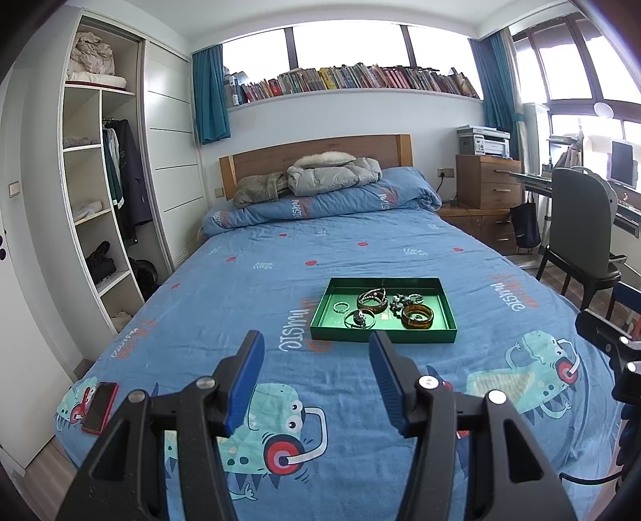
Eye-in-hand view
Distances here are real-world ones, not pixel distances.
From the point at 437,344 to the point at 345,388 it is 20.3 cm.
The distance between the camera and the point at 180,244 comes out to 156.3 cm.
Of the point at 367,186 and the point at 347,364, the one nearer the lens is the point at 347,364.
